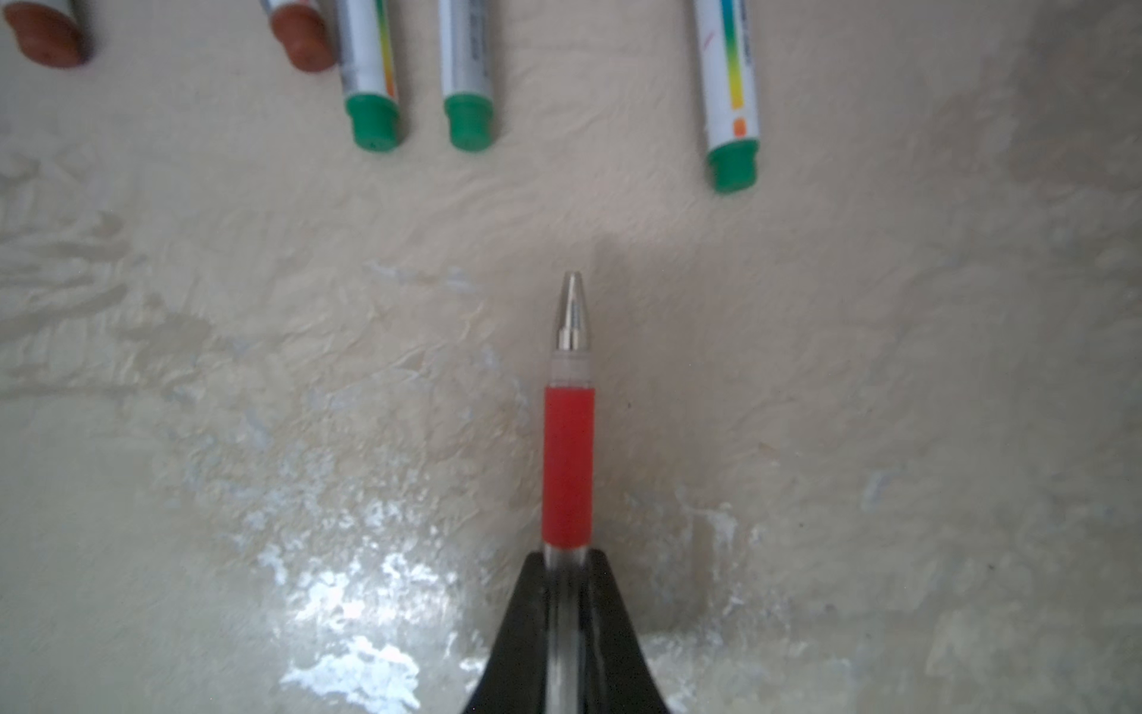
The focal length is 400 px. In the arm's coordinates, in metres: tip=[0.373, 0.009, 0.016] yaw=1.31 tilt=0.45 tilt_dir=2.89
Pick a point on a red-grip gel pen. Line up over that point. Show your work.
Red-grip gel pen: at (565, 551)
Where the gripper would land: (566, 582)
Error right in the picture ≈ -0.001 m
Error up in the picture ≈ 0.012 m
Picture right, in the arm's axes = (cos(yaw), sin(yaw)) = (cos(1.31), sin(1.31)) = (0.258, 0.966)
Picture up, in the arm's axes = (-sin(yaw), cos(yaw)) = (-0.966, 0.258)
Move = error right × picture right + error up × picture up = -0.001 × (0.258, 0.966) + 0.012 × (-0.966, 0.258) = (-0.012, 0.002) m
Target = tip + move = (0.373, 0.009) + (-0.012, 0.002) = (0.361, 0.011) m
Length of the move = √((-0.012)² + 0.002²) = 0.012 m
Lined up to begin with (within 0.02 m)? 0.012 < 0.02, so yes
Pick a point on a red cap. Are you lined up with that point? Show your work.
Red cap: at (311, 48)
Where the gripper would land: (566, 582)
Error right in the picture ≈ -0.056 m
Error up in the picture ≈ 0.112 m
Picture right, in the arm's axes = (cos(yaw), sin(yaw)) = (cos(1.31), sin(1.31)) = (0.258, 0.966)
Picture up, in the arm's axes = (-sin(yaw), cos(yaw)) = (-0.966, 0.258)
Move = error right × picture right + error up × picture up = -0.056 × (0.258, 0.966) + 0.112 × (-0.966, 0.258) = (-0.123, -0.025) m
Target = tip + move = (0.373, 0.009) + (-0.123, -0.025) = (0.250, -0.016) m
Length of the move = √((-0.123)² + (-0.025)²) = 0.126 m
Lined up (within 0.02 m)? 0.126 ≥ 0.02, so no
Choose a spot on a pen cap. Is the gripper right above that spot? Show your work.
Pen cap: at (466, 107)
Where the gripper would land: (566, 582)
Error right in the picture ≈ -0.022 m
Error up in the picture ≈ 0.099 m
Picture right, in the arm's axes = (cos(yaw), sin(yaw)) = (cos(1.31), sin(1.31)) = (0.258, 0.966)
Picture up, in the arm's axes = (-sin(yaw), cos(yaw)) = (-0.966, 0.258)
Move = error right × picture right + error up × picture up = -0.022 × (0.258, 0.966) + 0.099 × (-0.966, 0.258) = (-0.101, 0.004) m
Target = tip + move = (0.373, 0.009) + (-0.101, 0.004) = (0.272, 0.013) m
Length of the move = √((-0.101)² + 0.004²) = 0.101 m
Lined up (within 0.02 m)? 0.101 ≥ 0.02, so no
